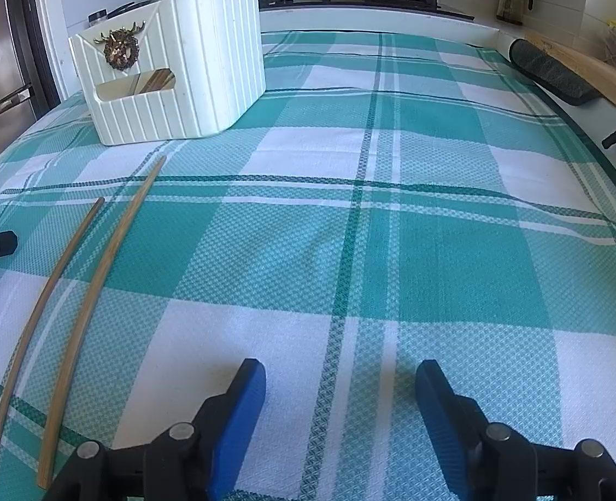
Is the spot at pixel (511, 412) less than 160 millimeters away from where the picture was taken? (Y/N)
Y
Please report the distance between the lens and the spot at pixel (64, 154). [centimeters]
29.8
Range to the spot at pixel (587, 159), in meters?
0.214
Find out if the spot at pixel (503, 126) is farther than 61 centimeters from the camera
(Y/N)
N
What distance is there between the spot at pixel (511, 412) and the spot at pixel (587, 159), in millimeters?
252
